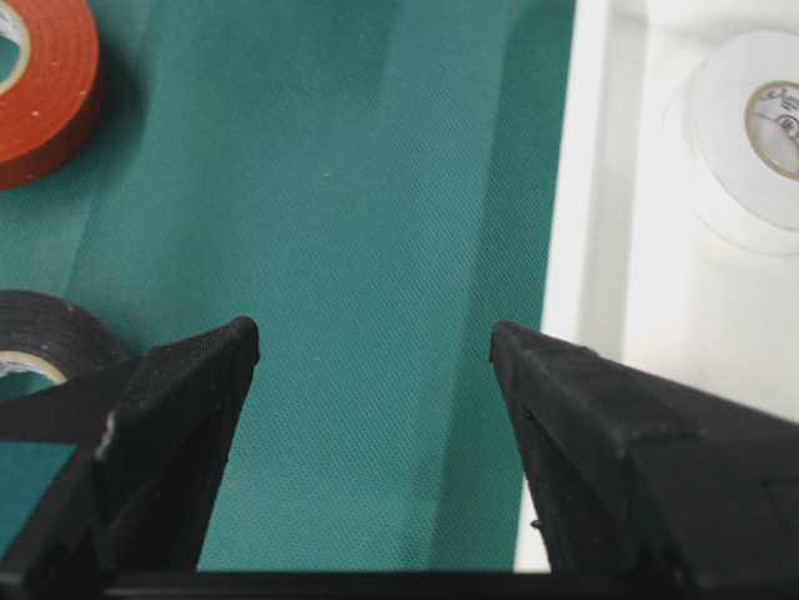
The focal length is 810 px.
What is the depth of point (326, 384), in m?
0.24
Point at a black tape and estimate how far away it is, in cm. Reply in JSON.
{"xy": [45, 328], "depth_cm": 21.7}
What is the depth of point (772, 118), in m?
0.29
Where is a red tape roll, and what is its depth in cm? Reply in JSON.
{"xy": [48, 99], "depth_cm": 23.1}
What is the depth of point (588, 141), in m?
0.23
